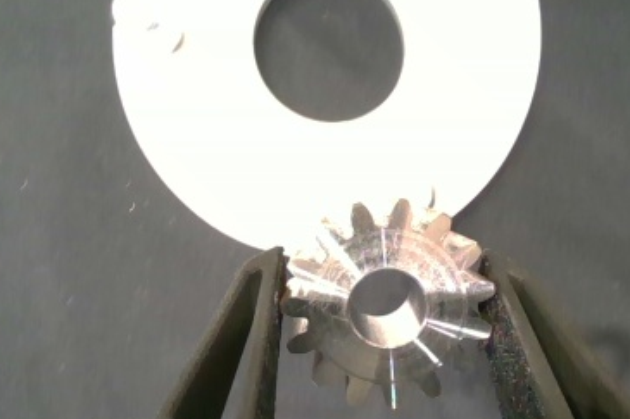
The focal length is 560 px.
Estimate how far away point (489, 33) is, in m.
0.183
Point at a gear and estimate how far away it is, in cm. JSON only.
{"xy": [411, 312], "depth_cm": 10.9}
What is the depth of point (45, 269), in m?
0.195
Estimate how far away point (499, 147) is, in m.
0.188
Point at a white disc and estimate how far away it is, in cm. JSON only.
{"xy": [266, 168], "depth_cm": 18.6}
